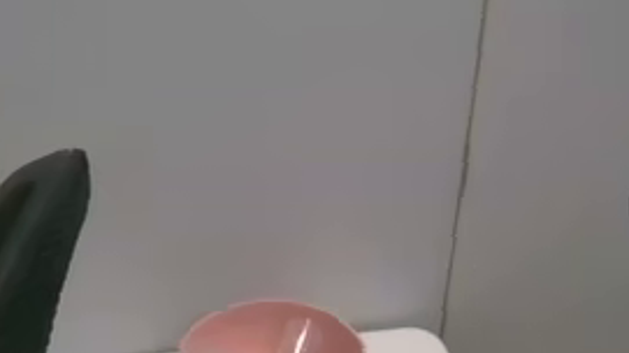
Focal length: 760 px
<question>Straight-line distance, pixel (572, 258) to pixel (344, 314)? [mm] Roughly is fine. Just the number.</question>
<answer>235</answer>
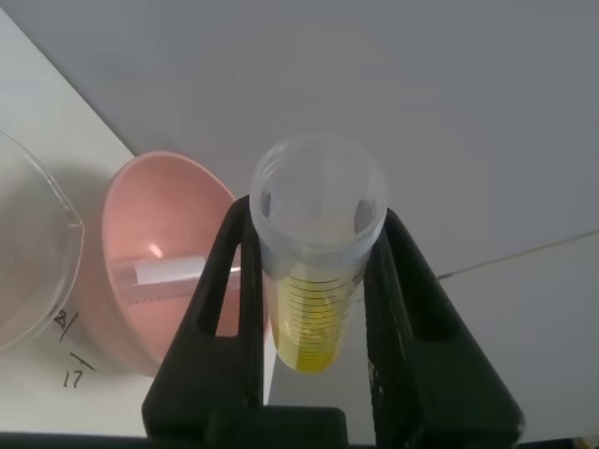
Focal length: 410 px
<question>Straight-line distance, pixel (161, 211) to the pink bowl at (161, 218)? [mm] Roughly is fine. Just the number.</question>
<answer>6</answer>
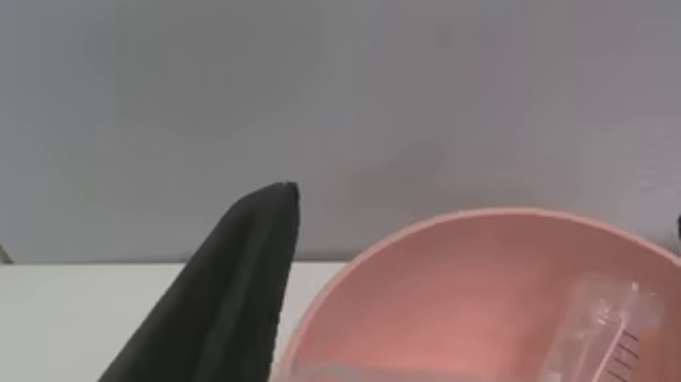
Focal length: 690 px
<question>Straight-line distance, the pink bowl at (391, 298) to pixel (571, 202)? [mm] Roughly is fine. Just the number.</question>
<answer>103</answer>
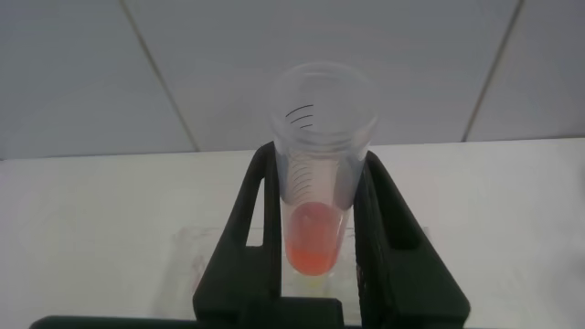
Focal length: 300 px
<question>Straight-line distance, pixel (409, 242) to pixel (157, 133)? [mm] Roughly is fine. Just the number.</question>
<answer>437</answer>
